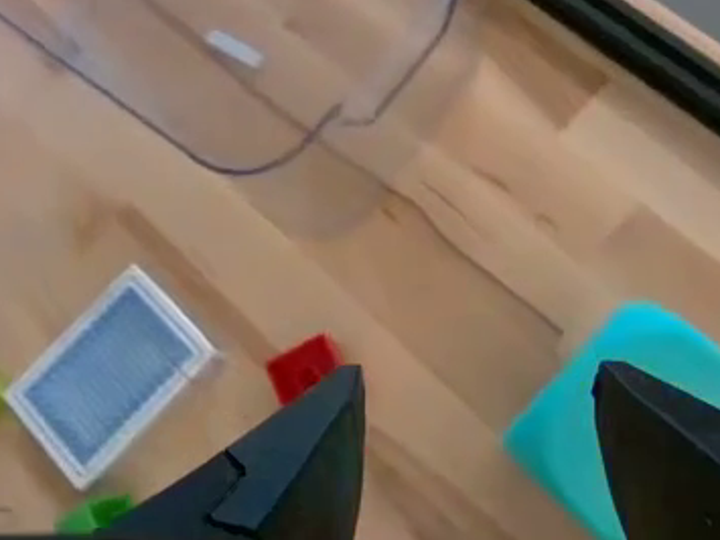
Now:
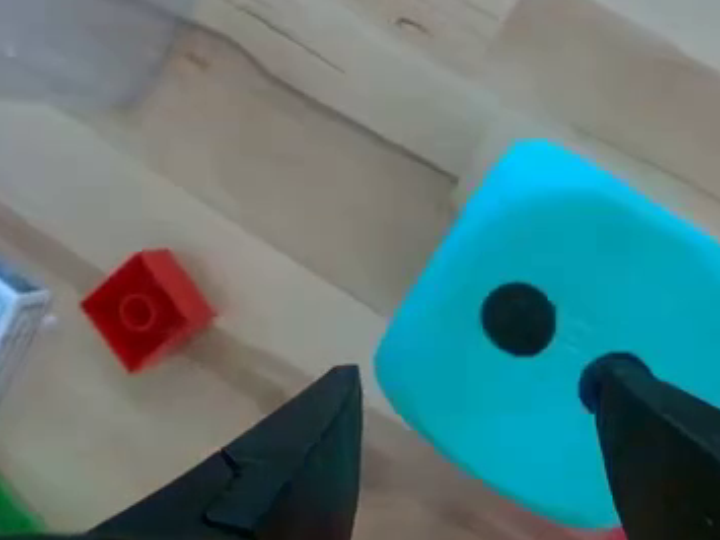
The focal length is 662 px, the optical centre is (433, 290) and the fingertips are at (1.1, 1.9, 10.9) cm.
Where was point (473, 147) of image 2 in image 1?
[577, 310]
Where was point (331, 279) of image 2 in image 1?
[456, 391]
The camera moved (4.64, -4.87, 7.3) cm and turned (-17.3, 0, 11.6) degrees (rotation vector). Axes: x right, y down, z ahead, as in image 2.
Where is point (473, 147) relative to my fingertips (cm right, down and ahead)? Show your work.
Match in image 1: (577, 310)
Lens distortion: small
With the camera's turn undone = (577, 310) rotated by (17.3, 0, -11.6) degrees = (564, 75)
Parallax in x = 564 - 473 = 91 px
Pixels from centre = 564 - 433 = 131 px
Depth = (focal length * move right - pixels from centre * move ahead) / parallax = (662 * 4.64 - 131 * 7.3) / 91 = (3071.68 - 956.3) / 91 = 2115.38 / 91 = 23.2 cm
Right of the camera = (x - centre x) * depth / focal length = (473 - 433) * 23.2 / 662 = 1.4 cm
Down from the camera = (y - centre y) * depth / focal length = (147 - 290) * 23.2 / 662 = -5.0 cm
From the fingertips = (right, down, depth) - fingertips = (1.4, -5.0, 23.2) - (1.1, 1.9, 10.9) = (0.3, -6.9, 12.3) cm
Between the fingers? no
